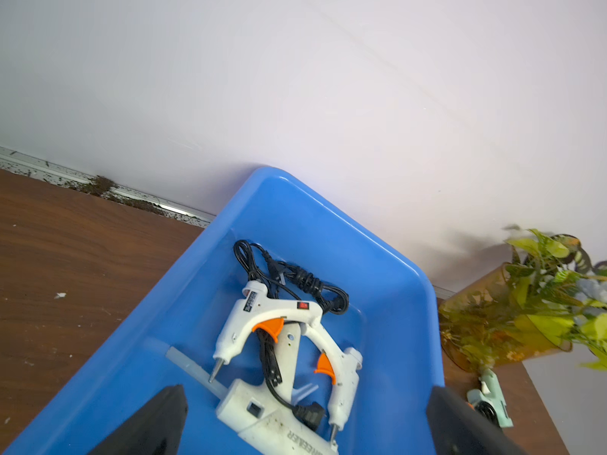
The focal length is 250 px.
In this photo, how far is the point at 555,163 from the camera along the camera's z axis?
0.383 meters

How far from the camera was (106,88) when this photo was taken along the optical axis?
292mm

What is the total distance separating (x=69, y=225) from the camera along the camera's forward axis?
12.05 inches

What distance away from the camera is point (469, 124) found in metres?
0.338

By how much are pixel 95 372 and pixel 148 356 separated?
0.190ft

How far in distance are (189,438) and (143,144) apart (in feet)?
1.068

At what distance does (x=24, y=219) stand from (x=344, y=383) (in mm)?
424

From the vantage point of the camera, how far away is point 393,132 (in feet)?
1.119

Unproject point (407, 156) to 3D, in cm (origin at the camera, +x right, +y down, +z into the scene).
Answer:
(14.6, -9.1, 36.7)

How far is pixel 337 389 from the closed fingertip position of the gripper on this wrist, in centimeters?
27.8

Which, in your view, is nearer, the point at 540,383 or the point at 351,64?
the point at 351,64

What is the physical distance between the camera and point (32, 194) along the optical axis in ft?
1.004

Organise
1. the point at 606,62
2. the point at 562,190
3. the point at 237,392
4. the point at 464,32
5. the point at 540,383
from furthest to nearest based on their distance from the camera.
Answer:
the point at 540,383, the point at 562,190, the point at 606,62, the point at 464,32, the point at 237,392

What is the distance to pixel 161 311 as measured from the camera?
184 mm

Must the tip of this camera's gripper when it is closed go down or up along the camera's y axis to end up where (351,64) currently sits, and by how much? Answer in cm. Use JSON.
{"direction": "up", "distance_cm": 21.8}

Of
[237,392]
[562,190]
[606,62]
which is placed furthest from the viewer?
[562,190]

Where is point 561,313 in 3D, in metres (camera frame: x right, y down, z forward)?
(0.396, 0.124, 0.386)

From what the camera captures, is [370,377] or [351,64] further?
[370,377]

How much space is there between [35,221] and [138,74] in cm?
19.6

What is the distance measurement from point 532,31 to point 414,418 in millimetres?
391

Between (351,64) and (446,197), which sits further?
(446,197)

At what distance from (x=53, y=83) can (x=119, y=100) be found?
0.063m

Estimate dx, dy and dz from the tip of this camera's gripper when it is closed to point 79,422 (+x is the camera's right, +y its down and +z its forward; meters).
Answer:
(-0.126, 0.046, 0.044)

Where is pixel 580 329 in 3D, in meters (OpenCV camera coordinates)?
(0.392, 0.135, 0.354)

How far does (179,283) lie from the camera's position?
0.202 meters

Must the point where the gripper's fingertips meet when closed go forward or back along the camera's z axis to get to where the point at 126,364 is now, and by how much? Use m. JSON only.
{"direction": "forward", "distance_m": 0.074}

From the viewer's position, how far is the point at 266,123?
32.6 cm
